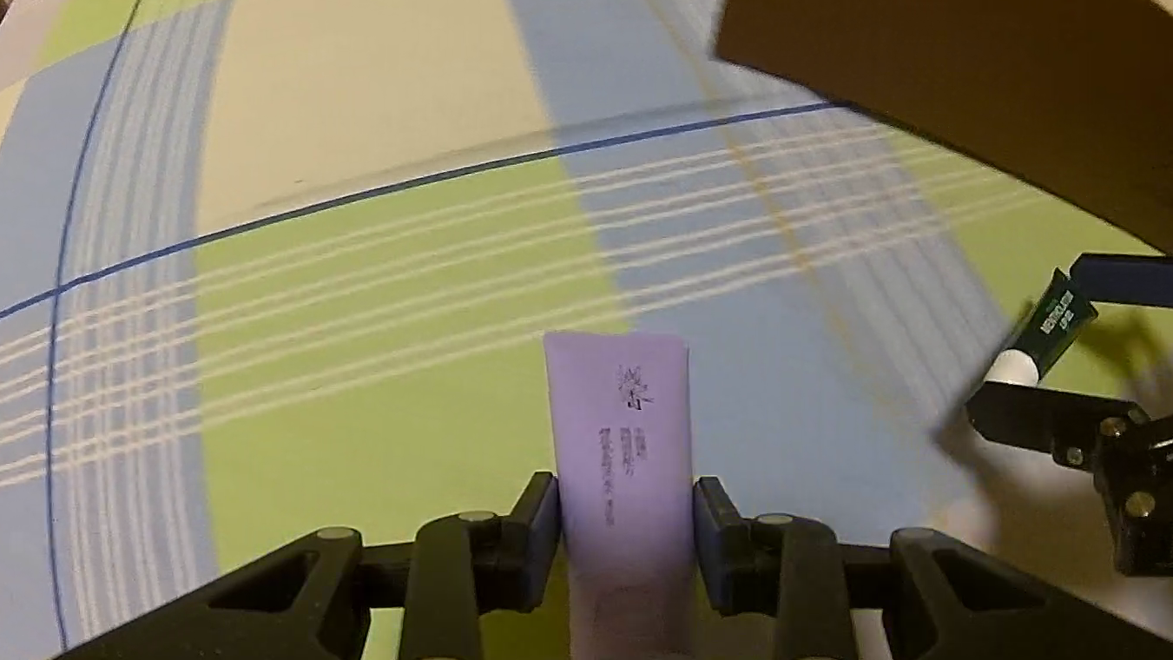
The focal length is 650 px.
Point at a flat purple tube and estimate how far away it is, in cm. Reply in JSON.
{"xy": [620, 423], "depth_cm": 12.6}
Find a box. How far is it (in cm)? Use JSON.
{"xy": [989, 40], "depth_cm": 20.4}
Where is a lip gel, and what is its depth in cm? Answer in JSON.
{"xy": [1055, 326], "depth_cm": 19.6}
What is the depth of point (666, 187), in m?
0.23
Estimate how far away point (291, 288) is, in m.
0.19
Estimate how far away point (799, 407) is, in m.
0.20
